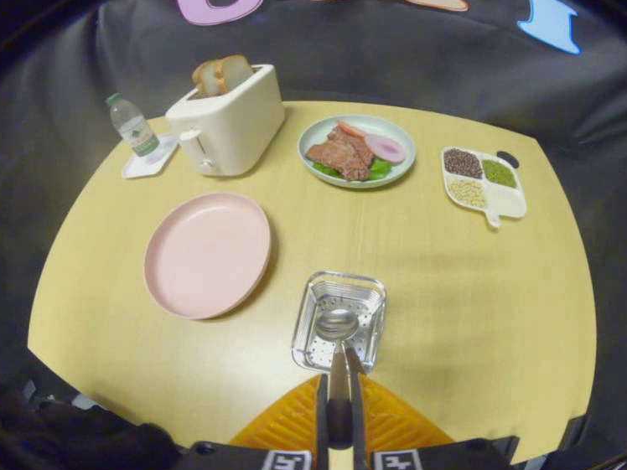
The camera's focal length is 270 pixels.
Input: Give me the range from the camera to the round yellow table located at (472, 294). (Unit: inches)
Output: About 12.8 inches
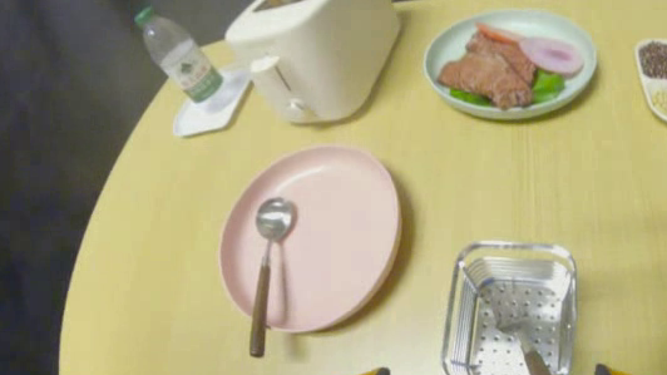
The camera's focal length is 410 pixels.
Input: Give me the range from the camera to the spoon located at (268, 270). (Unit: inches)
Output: About 15.6 inches
